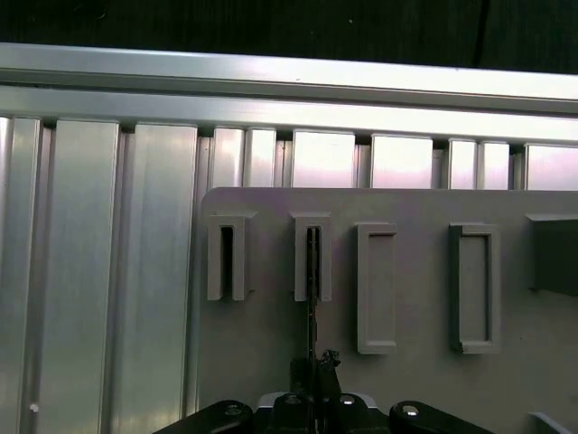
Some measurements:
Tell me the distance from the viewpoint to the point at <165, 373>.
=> 0.176 m.
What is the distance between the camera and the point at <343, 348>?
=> 0.171 m.
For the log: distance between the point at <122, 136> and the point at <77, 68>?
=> 0.039 m.
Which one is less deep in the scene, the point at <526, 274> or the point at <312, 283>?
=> The point at <312, 283>.
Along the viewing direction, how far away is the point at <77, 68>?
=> 0.175 m.
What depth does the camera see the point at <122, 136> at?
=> 0.179 m.
